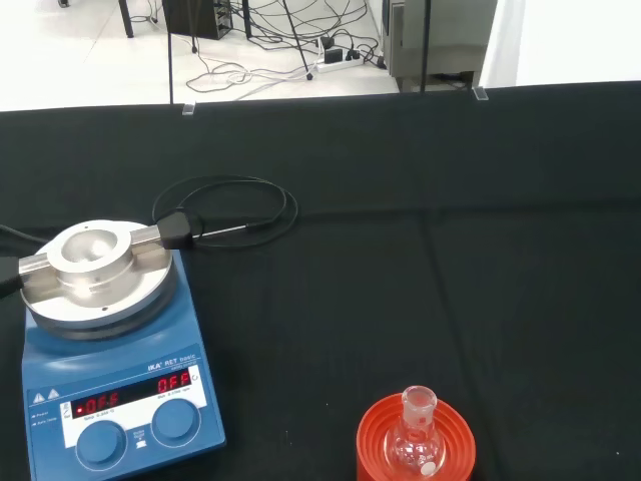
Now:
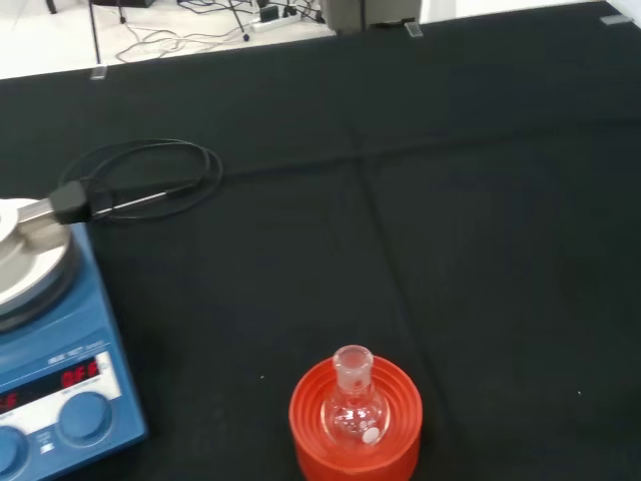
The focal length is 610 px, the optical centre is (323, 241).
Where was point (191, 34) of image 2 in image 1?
[258, 69]
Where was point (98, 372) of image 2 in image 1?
[189, 382]
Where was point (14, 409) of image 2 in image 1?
[115, 407]
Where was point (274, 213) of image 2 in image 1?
[344, 255]
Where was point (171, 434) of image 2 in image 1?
[245, 446]
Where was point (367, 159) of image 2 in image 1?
[431, 213]
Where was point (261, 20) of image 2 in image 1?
[325, 61]
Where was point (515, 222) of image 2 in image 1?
[568, 288]
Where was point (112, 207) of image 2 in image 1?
[200, 235]
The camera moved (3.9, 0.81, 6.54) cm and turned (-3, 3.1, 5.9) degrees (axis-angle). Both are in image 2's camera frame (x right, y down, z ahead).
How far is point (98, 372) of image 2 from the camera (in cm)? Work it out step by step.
Same point in image 1: (189, 382)
Lens distortion: small
Without the rotation = (189, 382) rotated by (3, -3.1, -5.9) degrees = (169, 365)
Shift in x = 169 − 98 = 71 px
Pixels from centre = 169 − 323 = -154 px
Depth = (focal length × move right − pixels from centre × move ahead) / shift = (610 × 3.9 − (-154) × 6.54) / 71 = (2379 − (-1007.16)) / 71 = 3386.16 / 71 = 47.7 cm
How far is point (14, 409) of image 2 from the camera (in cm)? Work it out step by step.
Same point in image 1: (115, 407)
Lens distortion: small
Without the rotation = (115, 407) rotated by (3, -3.1, -5.9) degrees = (97, 398)
Shift in x = 97 − 14 = 83 px
Pixels from centre = 97 − 323 = -226 px
Depth = (focal length × move right − pixels from centre × move ahead) / shift = (610 × 3.9 − (-226) × 6.54) / 83 = (2379 − (-1478.04)) / 83 = 3857.04 / 83 = 46.5 cm
